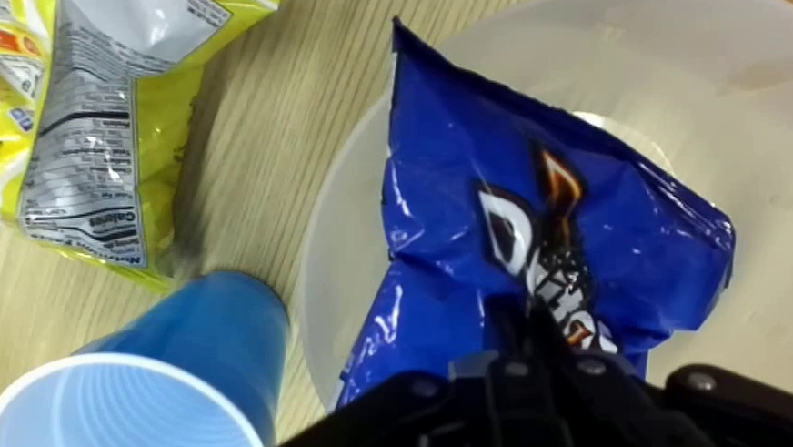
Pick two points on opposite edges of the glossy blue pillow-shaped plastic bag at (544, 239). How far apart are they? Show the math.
Actual span: about 8.3 cm
Endpoints: (382, 215), (731, 268)
Span in the image = sqrt((731 - 382)^2 + (268 - 215)^2) = 353 px
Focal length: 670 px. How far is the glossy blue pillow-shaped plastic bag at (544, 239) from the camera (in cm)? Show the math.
Distance = focal length * actual span / span in the image = 670 * 8.3 / 353 = 15.8 cm
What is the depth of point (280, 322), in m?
0.30
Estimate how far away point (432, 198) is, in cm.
15.5
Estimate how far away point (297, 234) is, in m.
0.31
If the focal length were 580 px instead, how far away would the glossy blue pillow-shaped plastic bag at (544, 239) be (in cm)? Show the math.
Distance = focal length * actual span / span in the image = 580 * 8.3 / 353 = 13.6 cm
